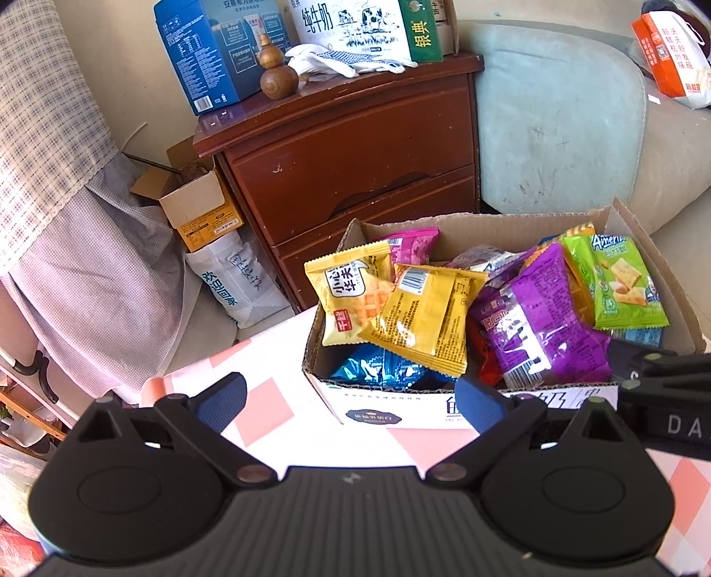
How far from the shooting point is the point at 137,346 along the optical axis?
54.6 cm

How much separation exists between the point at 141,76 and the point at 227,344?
71.3cm

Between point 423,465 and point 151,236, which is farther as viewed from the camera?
point 151,236

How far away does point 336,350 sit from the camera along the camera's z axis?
23.3 cm

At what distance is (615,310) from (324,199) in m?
0.449

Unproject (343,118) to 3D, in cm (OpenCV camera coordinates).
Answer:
(-1.2, -26.6, 43.8)

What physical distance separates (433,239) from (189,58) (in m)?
0.547

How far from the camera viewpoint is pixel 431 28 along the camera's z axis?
0.344m

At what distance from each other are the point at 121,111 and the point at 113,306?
500 millimetres

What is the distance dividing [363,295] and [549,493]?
0.637 ft

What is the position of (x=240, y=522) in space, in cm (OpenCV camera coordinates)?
(-1.9, 3.8, 4.5)

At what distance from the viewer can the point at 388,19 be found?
1.225 feet

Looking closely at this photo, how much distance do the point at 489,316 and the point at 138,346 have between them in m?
0.612

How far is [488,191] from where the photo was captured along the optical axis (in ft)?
2.047

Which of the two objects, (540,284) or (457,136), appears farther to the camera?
(457,136)

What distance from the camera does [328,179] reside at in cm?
49.9

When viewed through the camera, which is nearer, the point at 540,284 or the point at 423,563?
the point at 423,563

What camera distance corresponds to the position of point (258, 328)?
2.611ft

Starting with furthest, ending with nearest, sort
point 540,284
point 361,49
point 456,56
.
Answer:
point 361,49 > point 456,56 > point 540,284

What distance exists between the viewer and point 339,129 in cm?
44.7

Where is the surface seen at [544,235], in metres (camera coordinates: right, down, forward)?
(0.201, -0.067, 0.300)

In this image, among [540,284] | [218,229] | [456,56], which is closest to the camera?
[540,284]

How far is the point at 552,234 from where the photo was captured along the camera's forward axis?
0.973 feet
